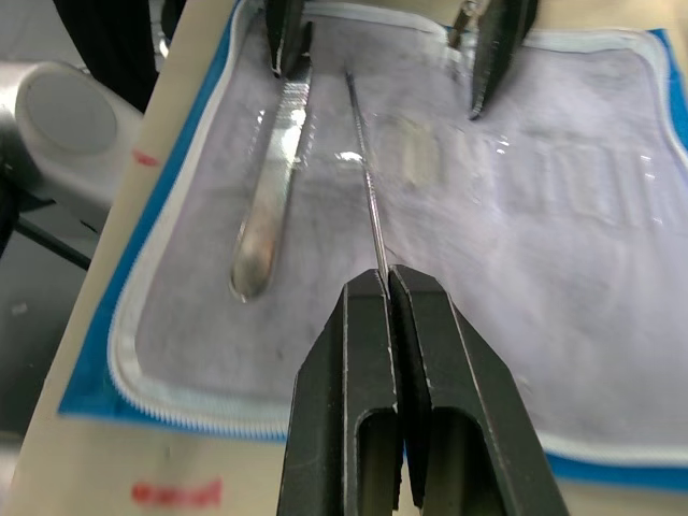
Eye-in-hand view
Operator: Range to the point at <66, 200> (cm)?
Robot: About 29.3 centimeters.
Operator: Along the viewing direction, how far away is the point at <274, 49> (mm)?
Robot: Looks like 154 millimeters.
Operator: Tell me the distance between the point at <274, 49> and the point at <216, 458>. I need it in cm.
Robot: roughly 13.6 centimeters
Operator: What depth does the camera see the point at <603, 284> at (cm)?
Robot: Somewhere near 12.8 centimeters.
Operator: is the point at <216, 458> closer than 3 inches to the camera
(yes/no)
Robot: no
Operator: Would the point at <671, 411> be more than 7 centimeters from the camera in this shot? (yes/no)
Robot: yes
